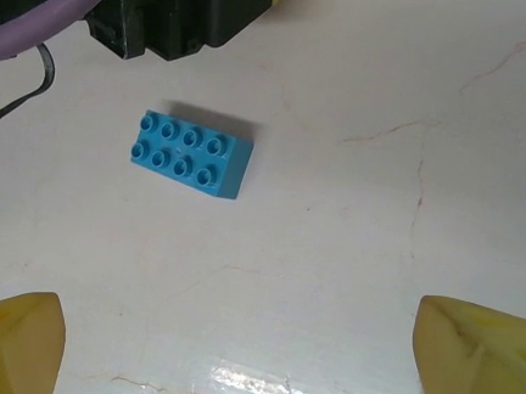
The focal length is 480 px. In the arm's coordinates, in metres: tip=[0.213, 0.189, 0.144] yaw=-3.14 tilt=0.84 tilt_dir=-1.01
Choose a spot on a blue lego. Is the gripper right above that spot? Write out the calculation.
Blue lego: at (192, 155)
Where the gripper would land: (395, 284)
Error right in the image ≈ -0.096 m
Error up in the image ≈ 0.062 m
Image right, in the arm's axes = (cos(yaw), sin(yaw)) = (cos(-3.14), sin(-3.14)) = (-1.000, -0.002)
Image up, in the arm's axes = (-sin(yaw), cos(yaw)) = (0.002, -1.000)
Move = error right × image right + error up × image up = -0.096 × (-1.000, -0.002) + 0.062 × (0.002, -1.000) = (0.096, -0.062) m
Target = tip + move = (0.213, 0.189) + (0.096, -0.062) = (0.309, 0.127) m
Length of the move = √(0.096² + (-0.062)²) = 0.114 m
Lined up (within 0.02 m)? 0.114 ≥ 0.02, so no
